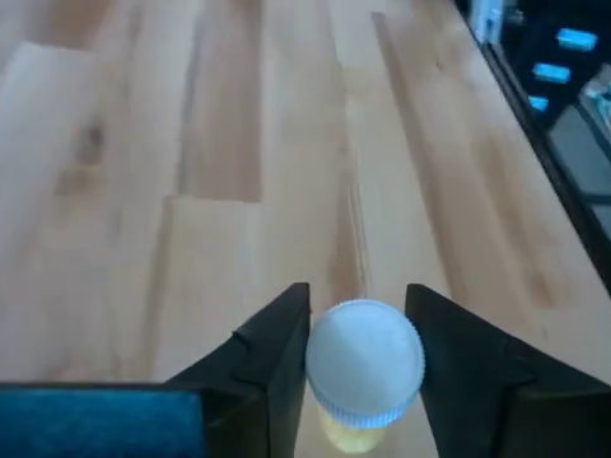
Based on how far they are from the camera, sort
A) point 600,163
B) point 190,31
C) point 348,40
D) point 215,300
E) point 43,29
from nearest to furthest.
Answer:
point 215,300
point 43,29
point 190,31
point 348,40
point 600,163

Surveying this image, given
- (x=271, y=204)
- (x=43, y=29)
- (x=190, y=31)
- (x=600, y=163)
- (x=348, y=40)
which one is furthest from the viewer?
(x=600, y=163)

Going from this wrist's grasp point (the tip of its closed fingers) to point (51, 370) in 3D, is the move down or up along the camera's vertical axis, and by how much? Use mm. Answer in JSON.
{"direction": "down", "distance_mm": 28}

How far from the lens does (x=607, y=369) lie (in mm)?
181

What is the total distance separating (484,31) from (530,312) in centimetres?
27.6

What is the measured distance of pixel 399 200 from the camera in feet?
0.722

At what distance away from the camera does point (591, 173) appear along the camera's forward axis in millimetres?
1876

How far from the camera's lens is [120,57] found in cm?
24.7

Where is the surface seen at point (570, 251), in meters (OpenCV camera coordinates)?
(0.149, 0.012, 0.222)

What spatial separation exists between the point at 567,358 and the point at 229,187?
6.98 inches

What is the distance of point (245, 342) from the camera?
0.071m

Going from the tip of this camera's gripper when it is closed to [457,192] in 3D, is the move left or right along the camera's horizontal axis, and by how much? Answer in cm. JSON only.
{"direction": "right", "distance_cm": 7.1}

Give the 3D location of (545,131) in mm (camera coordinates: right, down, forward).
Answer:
(174, -71, 289)

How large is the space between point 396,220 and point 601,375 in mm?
118

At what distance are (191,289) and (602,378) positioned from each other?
18.6 centimetres

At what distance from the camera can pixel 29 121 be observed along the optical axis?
20.5cm

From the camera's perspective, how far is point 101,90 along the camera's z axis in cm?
22.7

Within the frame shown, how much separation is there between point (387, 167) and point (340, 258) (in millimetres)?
73

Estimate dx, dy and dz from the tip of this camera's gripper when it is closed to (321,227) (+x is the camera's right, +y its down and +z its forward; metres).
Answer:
(-0.008, -0.021, 0.091)

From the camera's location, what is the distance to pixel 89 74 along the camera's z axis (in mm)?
233

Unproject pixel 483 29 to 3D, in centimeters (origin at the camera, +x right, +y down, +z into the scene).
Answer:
(15.8, -17.7, 35.7)

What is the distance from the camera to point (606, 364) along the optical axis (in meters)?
0.182

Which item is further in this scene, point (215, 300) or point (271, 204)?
point (271, 204)

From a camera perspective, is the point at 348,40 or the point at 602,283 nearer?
the point at 602,283

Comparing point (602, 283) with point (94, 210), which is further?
point (602, 283)

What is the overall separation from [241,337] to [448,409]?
0.042m

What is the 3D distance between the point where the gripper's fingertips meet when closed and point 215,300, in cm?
7.9
